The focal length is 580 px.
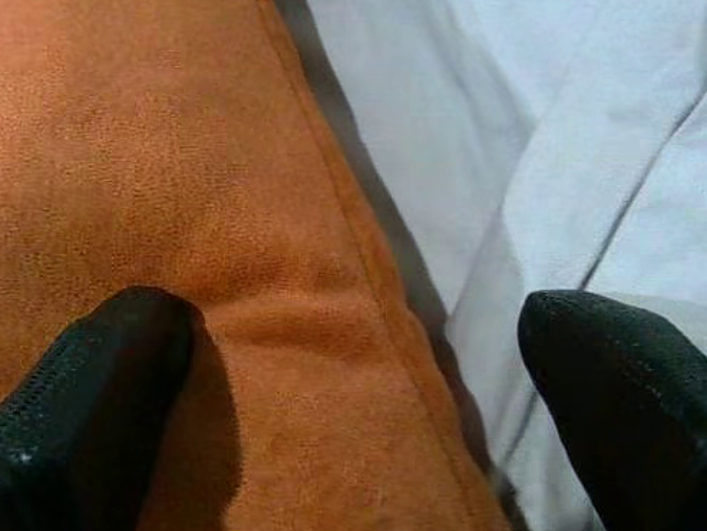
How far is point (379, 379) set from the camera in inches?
3.99

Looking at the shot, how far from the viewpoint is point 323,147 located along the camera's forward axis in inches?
4.99

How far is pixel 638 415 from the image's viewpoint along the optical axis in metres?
0.07

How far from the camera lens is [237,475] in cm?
9.2

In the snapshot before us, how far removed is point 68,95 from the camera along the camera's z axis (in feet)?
0.37

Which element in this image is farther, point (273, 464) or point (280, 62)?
point (280, 62)

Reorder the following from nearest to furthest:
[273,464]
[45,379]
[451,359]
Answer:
[45,379]
[273,464]
[451,359]

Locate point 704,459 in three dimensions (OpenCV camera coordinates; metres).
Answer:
(0.038, 0.021, 0.064)

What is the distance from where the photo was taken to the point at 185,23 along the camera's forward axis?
128mm

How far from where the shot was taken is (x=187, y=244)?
0.346 ft

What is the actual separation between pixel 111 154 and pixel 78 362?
5.1 centimetres

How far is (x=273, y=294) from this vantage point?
0.11 metres

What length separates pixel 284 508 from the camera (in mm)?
89

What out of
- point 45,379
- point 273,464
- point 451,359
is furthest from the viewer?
point 451,359

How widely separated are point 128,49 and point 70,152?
1.08 inches

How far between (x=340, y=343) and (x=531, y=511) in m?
0.05

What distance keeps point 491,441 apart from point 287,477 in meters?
0.04

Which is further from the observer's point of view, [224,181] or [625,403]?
[224,181]

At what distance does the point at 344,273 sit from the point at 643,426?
5.6cm

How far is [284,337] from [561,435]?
1.94 inches

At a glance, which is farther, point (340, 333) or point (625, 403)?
point (340, 333)

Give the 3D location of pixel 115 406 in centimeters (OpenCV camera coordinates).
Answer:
(-3.0, 1.8, 7.0)

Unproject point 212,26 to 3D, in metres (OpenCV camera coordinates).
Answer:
(-0.032, -0.055, 0.131)
